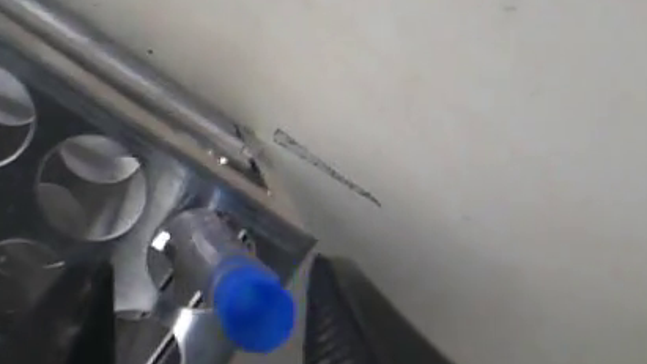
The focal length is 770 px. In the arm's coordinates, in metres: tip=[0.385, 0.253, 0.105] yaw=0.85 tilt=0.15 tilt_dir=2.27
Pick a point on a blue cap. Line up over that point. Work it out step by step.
Blue cap: at (257, 306)
Where the gripper would land: (210, 290)
Offset right in the image ≈ 0.008 m
Offset up in the image ≈ 0.000 m
Image right, in the arm's axes = (cos(yaw), sin(yaw)) = (cos(0.85), sin(0.85)) = (0.660, 0.751)
Image up, in the arm's axes = (-sin(yaw), cos(yaw)) = (-0.751, 0.660)
Move = offset right × image right + offset up × image up = 0.008 × (0.660, 0.751) + 0.000 × (-0.751, 0.660) = (0.005, 0.006) m
Target = tip + move = (0.385, 0.253) + (0.005, 0.006) = (0.390, 0.259) m
Distance to move = √(0.005² + 0.006²) = 0.008 m
Already lined up (within 0.02 m)? 0.008 < 0.02, so yes
